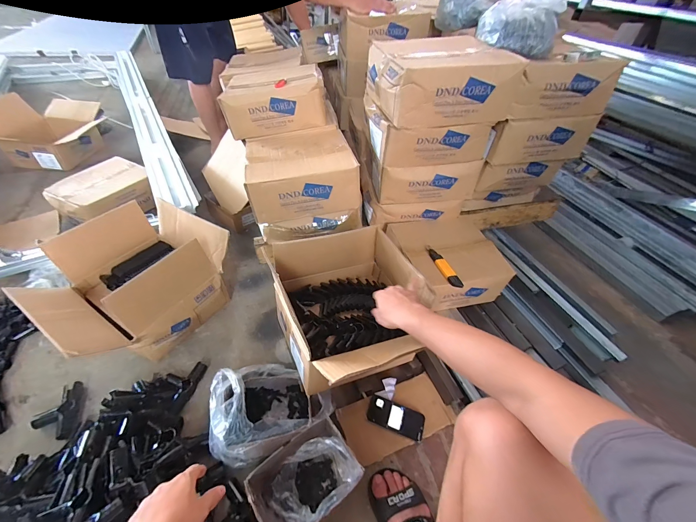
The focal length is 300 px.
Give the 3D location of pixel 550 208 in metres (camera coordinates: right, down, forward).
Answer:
(0.865, -0.223, 1.270)

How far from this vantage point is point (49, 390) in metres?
0.79

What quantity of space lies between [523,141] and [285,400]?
3.332ft

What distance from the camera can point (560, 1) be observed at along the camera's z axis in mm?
826

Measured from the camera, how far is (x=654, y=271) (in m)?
1.18

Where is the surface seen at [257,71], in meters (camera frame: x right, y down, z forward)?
(-0.354, -0.745, 1.168)

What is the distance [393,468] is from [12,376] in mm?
1017

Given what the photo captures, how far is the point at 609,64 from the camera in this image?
0.79m

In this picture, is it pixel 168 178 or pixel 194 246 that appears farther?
pixel 168 178

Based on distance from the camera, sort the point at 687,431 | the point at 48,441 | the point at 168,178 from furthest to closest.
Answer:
the point at 168,178 → the point at 687,431 → the point at 48,441

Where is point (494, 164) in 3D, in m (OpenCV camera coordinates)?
(0.469, -0.309, 0.955)

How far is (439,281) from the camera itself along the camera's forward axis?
2.779ft

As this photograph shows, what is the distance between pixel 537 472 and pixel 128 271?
1117 millimetres

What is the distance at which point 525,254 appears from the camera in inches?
45.21

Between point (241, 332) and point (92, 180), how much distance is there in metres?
0.99

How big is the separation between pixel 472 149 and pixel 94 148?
1983mm

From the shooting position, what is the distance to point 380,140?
0.83m

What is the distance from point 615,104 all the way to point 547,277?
1.84 meters

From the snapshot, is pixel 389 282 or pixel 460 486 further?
pixel 389 282

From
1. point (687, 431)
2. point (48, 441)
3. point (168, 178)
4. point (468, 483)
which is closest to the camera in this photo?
point (468, 483)

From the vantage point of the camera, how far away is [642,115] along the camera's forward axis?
73.74 inches

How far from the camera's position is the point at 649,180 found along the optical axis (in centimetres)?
170.0

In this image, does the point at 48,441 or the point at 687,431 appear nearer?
the point at 48,441
